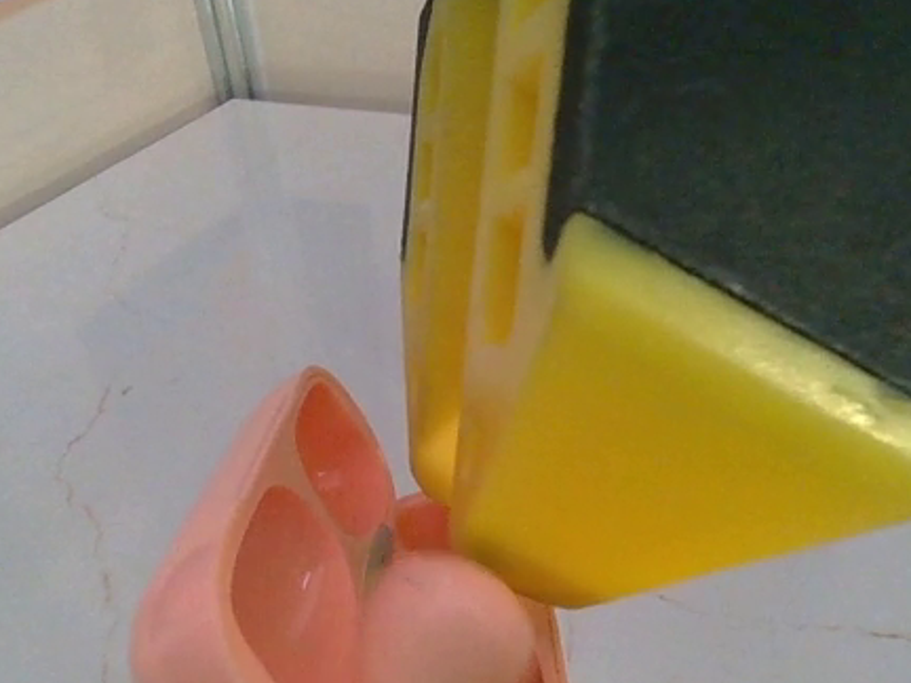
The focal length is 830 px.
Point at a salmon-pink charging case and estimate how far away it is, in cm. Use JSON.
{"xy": [252, 635], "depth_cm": 6.5}
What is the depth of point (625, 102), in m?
0.047
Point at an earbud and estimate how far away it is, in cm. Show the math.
Pixel: (448, 637)
Endpoints: (359, 681), (530, 681)
Size in pixels = 530 - 359 = 171 px
Physical size ≈ 1.4 cm
Depth = focal length · physical size / size in pixels = 830 · 1.4 / 171 = 6.8 cm
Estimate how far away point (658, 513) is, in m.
0.063
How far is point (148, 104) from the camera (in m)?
0.734
